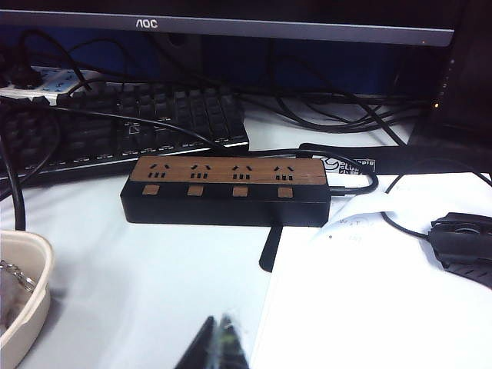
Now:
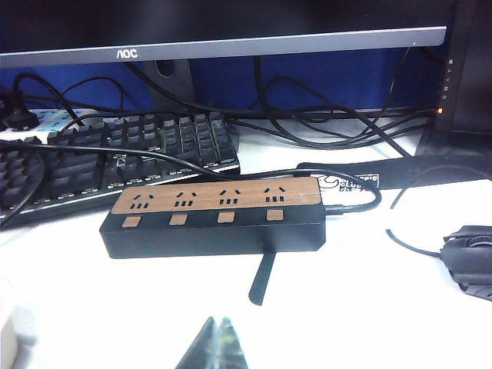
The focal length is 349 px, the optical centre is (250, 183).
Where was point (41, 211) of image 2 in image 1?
[57, 172]
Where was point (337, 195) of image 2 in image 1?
[339, 177]
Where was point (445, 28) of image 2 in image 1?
[453, 31]
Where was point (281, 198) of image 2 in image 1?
[290, 177]
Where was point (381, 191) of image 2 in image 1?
[378, 176]
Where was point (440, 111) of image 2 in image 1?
[436, 105]
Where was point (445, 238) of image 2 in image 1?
[432, 222]
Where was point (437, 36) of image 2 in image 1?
[444, 38]
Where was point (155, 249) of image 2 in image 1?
[172, 216]
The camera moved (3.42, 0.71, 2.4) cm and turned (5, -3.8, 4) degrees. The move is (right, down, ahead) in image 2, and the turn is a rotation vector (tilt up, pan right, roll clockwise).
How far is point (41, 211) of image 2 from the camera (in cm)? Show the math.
In image 1: (57, 172)
Lens distortion: small
Corrected for the turn = (57, 172) rotated by (-5, 3.8, -4) degrees = (86, 215)
Shift in x = 86 − 41 = 45 px
Pixels from centre = 86 − 250 = -164 px
Depth = (focal length × move right − pixels from centre × move ahead) ÷ shift = (349 × 3.42 − (-164) × 2.4) ÷ 45 = (1193.58 − (-393.6)) ÷ 45 = 1587.18 ÷ 45 = 35.3 cm
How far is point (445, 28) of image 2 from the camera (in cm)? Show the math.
In image 1: (453, 31)
Lens distortion: small
Corrected for the turn = (453, 31) rotated by (-5, 3.8, -4) degrees = (467, 46)
Shift in x = 467 − 445 = 22 px
Pixels from centre = 467 − 250 = 217 px
Depth = (focal length × move right − pixels from centre × move ahead) ÷ shift = (349 × 3.42 − 217 × 2.4) ÷ 22 = (1193.58 − 520.8) ÷ 22 = 672.78 ÷ 22 = 30.6 cm
